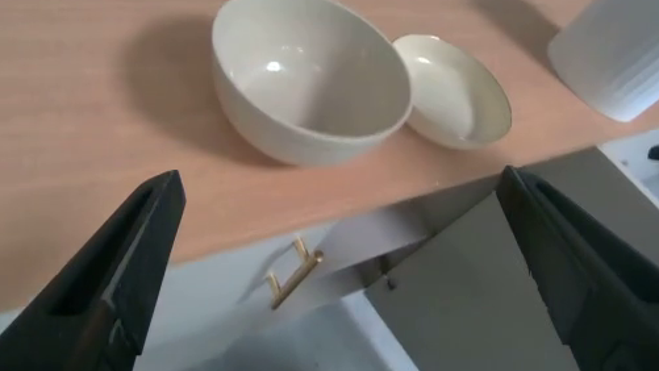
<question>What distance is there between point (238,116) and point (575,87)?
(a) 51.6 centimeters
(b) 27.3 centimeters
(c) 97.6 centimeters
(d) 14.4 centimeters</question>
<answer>a</answer>
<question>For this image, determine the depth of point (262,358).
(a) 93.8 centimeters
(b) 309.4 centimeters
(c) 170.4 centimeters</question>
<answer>a</answer>
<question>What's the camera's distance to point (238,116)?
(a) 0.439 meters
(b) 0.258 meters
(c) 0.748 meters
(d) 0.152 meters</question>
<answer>b</answer>
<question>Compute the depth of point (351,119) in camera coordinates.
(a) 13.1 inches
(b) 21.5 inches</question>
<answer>a</answer>
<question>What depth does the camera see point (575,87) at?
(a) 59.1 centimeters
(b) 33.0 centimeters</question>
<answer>a</answer>
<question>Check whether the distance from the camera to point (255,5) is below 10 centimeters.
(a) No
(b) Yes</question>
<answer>a</answer>
